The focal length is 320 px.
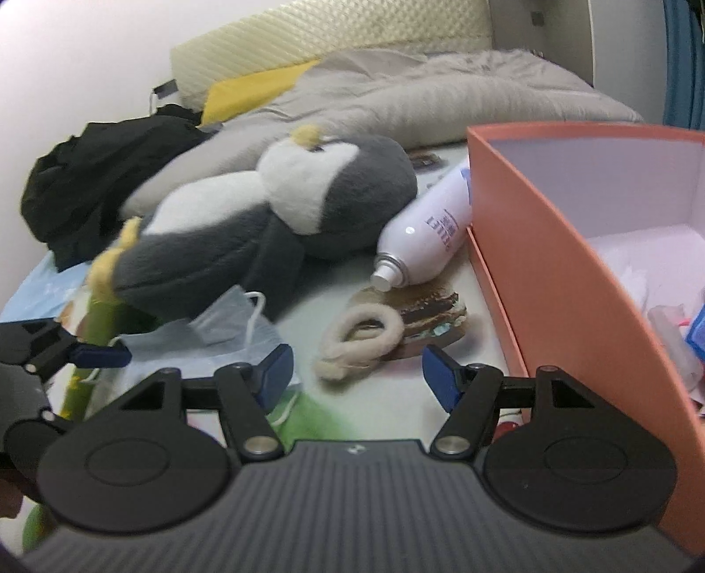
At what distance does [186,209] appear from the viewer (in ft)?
0.843

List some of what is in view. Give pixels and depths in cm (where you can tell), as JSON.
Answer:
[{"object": "white spray can", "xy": [427, 229], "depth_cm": 25.7}, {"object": "cream fuzzy hair tie", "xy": [361, 339]}, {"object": "orange box", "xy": [551, 247], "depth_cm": 12.0}, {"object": "grey blanket", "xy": [418, 97], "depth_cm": 48.9}, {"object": "cream pillow", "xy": [330, 35], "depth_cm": 142.2}]

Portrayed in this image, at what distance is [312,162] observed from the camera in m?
0.268

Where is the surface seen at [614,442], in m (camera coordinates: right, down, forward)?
(0.053, 0.035, 0.045)

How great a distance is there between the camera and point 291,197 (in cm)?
26.4

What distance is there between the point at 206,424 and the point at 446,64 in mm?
959

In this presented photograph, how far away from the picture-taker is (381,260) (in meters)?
0.260

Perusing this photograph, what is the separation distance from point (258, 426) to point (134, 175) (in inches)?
27.88

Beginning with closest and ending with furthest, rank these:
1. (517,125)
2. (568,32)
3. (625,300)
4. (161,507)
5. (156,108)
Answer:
(161,507), (625,300), (517,125), (568,32), (156,108)

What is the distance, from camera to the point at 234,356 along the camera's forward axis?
235 mm

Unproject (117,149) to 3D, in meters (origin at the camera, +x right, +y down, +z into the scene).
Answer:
(-0.525, -0.270, 0.538)

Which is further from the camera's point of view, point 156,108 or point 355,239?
point 156,108

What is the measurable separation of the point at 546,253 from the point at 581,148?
0.176 m

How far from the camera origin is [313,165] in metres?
0.266

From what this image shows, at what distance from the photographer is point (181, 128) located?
700 millimetres

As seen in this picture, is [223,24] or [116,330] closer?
[116,330]

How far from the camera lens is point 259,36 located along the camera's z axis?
1398 millimetres

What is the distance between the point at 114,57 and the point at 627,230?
2525mm
